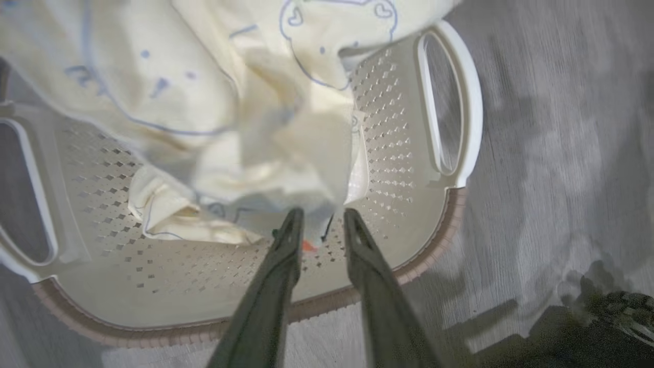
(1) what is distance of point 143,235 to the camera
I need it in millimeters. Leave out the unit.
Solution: 228
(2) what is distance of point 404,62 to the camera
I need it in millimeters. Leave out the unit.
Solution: 184
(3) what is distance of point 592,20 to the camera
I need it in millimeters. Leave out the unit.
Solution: 349
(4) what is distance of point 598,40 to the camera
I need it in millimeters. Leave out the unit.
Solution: 352
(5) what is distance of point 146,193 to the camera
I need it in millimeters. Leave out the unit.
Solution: 224
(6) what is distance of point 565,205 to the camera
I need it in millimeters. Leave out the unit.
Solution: 353
